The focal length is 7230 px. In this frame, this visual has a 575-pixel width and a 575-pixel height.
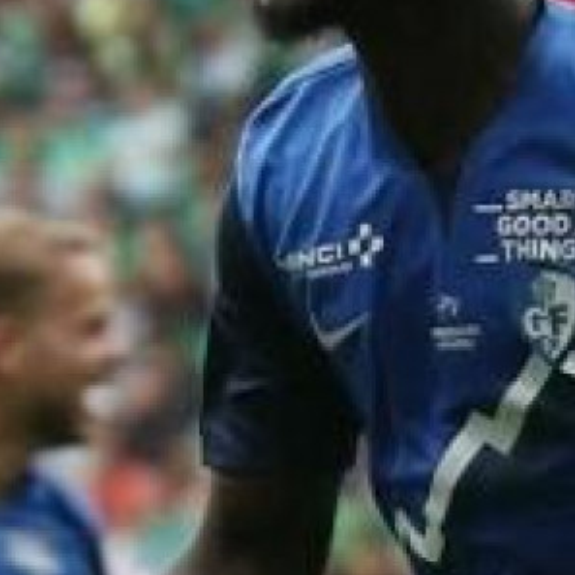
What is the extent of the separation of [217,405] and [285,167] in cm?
39

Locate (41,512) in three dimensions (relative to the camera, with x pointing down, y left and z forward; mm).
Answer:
(398, 436, 12848)

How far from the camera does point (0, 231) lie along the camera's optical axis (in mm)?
12841

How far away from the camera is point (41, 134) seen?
27.3m

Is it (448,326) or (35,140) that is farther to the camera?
(35,140)

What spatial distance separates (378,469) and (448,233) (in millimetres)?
301

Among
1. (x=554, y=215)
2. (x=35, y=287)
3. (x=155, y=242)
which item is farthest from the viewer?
(x=155, y=242)

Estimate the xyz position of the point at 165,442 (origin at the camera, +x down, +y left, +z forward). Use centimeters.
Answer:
(50, 39, 2343)

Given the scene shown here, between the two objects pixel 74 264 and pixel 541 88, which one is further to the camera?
pixel 74 264

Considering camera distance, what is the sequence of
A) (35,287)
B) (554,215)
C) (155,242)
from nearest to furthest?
(554,215), (35,287), (155,242)

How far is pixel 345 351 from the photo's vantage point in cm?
795

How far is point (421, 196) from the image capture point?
782cm

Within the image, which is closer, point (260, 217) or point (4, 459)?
point (260, 217)

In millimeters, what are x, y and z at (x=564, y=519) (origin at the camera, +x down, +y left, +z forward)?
(245, -292, 7618)

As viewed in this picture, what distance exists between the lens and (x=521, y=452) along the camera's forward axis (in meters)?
7.65

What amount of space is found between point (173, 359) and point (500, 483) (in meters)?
16.3

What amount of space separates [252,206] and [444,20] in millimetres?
418

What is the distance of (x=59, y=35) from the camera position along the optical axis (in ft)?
94.2

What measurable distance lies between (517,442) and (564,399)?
73 millimetres

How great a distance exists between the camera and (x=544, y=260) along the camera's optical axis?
763 centimetres

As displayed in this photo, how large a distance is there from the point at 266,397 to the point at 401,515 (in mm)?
477

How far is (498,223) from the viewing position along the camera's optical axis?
7.70 metres

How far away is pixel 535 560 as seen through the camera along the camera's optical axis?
7.64 m
